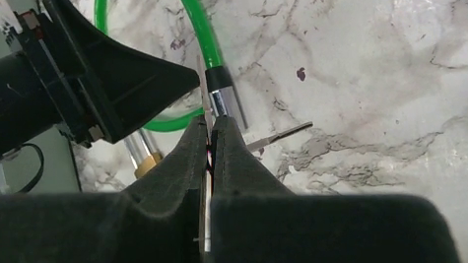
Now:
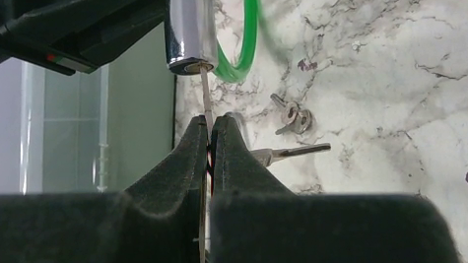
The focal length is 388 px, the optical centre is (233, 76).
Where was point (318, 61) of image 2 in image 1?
[185, 37]
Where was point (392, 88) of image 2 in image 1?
[240, 36]
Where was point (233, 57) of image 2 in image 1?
hidden
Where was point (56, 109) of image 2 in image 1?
out of view
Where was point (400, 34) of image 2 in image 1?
out of view
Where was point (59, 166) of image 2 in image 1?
out of view
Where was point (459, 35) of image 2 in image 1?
out of view
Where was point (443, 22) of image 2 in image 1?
out of view
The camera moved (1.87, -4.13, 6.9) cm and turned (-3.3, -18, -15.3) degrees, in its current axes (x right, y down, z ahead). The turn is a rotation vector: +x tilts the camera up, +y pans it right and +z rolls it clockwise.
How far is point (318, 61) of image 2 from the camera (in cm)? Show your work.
Match in image 1: (185, 37)
Lens distortion: small
Without the rotation = (185, 37) rotated by (3.3, 18, 15.3) degrees = (322, 19)
Parallax in y = 19 - 61 = -42 px
Pixels from centre = 19 - 76 = -57 px
Depth = (focal length · move down - pixels from centre · move ahead) / parallax = (388 · (-4.13) - (-57) · 6.9) / (-42) = (-1602.44 - (-393.3)) / (-42) = -1209.14 / (-42) = 28.8 cm
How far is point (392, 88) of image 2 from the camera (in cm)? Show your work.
Match in image 1: (240, 36)
Lens distortion: small
Without the rotation = (240, 36) rotated by (3.3, 18, 15.3) degrees = (380, 31)
Parallax in y = 31 - 88 = -57 px
Pixels from centre = 31 - 76 = -45 px
Depth = (focal length · move down - pixels from centre · move ahead) / parallax = (388 · (-4.13) - (-45) · 6.9) / (-57) = (-1602.44 - (-310.5)) / (-57) = -1291.94 / (-57) = 22.7 cm
